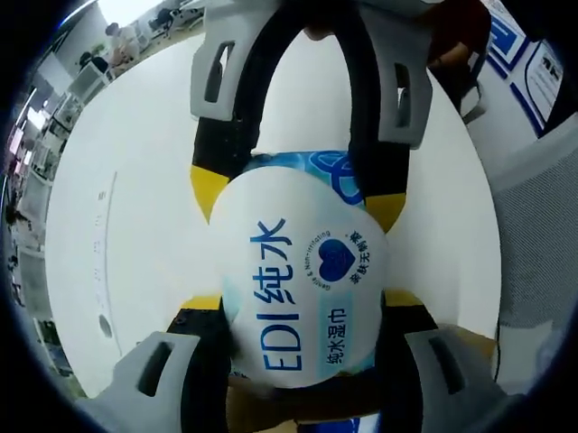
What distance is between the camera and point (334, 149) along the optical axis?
18.5cm

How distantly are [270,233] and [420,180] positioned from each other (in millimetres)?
180

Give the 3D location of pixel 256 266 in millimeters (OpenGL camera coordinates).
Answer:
(-16, -22, -70)

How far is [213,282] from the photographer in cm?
15.5

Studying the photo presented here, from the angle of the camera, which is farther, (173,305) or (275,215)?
(173,305)

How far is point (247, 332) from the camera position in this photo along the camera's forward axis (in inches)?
2.60

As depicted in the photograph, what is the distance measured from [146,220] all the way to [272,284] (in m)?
0.20

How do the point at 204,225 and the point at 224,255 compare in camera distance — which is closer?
the point at 224,255

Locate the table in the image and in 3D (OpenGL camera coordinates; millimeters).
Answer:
(135, 180), at (-216, 38, -185)

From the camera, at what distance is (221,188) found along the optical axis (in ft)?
0.25

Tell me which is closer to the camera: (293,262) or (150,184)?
(293,262)

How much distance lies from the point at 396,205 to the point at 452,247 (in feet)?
0.52

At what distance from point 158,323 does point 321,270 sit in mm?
208

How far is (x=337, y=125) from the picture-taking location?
0.631 ft

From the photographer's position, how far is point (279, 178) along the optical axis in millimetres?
75

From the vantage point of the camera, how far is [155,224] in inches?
6.69

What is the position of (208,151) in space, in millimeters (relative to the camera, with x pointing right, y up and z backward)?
(-36, 24, -70)

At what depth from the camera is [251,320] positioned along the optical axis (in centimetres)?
6.7
